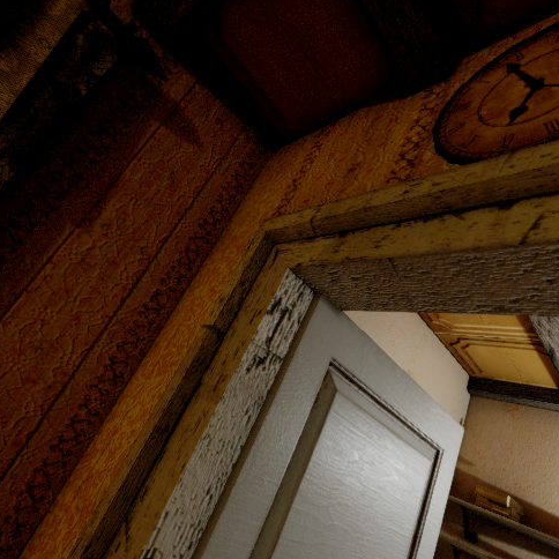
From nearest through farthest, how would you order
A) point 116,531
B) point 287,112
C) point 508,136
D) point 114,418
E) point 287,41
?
point 508,136 < point 116,531 < point 114,418 < point 287,41 < point 287,112

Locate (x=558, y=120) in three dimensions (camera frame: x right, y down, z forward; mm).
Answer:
(543, -308, 722)

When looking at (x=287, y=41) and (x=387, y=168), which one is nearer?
(x=387, y=168)

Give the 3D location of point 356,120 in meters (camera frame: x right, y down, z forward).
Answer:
(0.29, -0.59, 1.39)

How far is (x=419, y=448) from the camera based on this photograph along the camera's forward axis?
4.65 ft

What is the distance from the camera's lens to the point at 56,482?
1179 mm

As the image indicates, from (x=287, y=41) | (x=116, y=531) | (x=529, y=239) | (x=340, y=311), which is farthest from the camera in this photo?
(x=287, y=41)

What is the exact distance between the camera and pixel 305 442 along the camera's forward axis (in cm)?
104

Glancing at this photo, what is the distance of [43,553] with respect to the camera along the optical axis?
40.4 inches

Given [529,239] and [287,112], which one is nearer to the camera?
[529,239]

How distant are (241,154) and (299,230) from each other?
78 cm

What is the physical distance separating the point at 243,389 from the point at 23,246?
2.72 ft

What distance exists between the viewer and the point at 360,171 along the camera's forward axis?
3.71 feet

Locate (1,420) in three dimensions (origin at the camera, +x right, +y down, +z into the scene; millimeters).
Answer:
(-828, 424, 1100)

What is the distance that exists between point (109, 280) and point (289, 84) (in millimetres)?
1037

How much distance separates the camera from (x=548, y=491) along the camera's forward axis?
242 centimetres

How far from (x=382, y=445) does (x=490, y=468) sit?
2083 millimetres

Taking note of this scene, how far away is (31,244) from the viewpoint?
1.18 metres

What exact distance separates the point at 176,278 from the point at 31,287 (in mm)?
477

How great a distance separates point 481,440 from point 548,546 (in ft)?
2.43

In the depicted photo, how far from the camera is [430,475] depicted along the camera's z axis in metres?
1.48

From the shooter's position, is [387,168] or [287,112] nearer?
[387,168]

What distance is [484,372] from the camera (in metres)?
2.93
